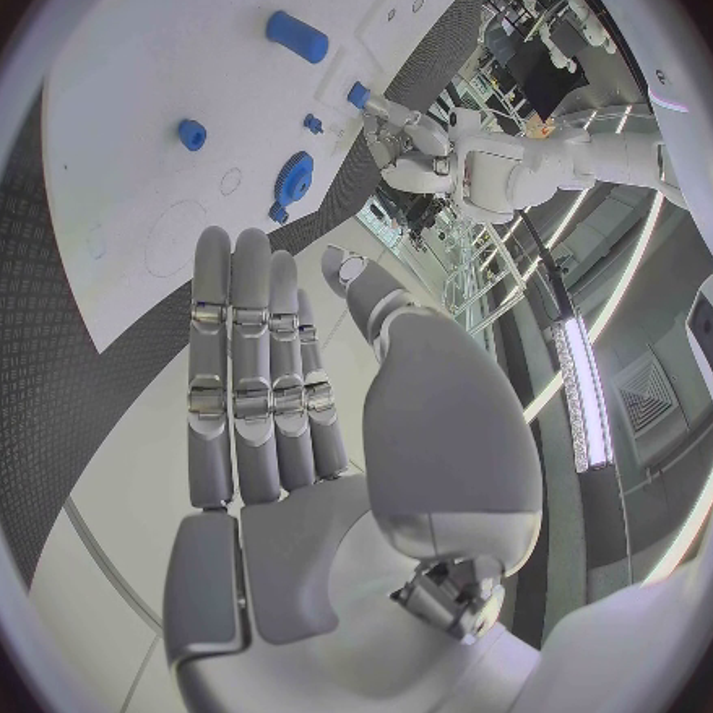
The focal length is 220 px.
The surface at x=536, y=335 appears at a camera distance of 232.0 centimetres.
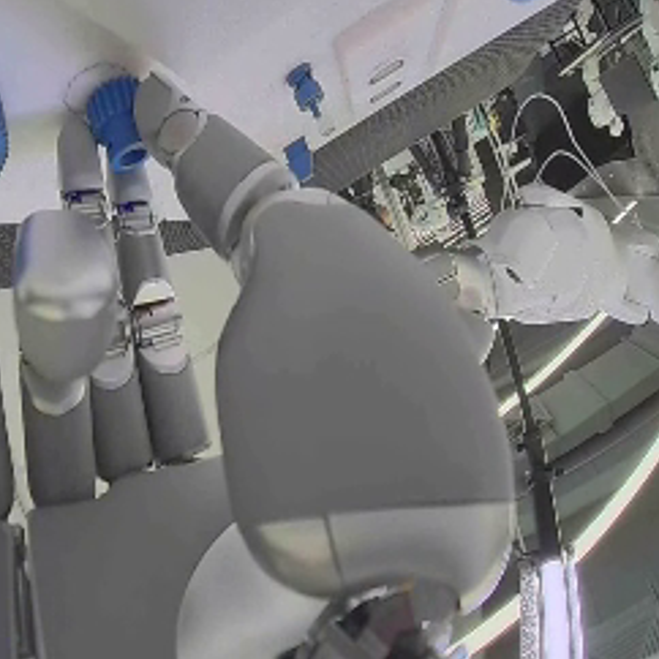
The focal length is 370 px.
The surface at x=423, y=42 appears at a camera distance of 20.2 centimetres.
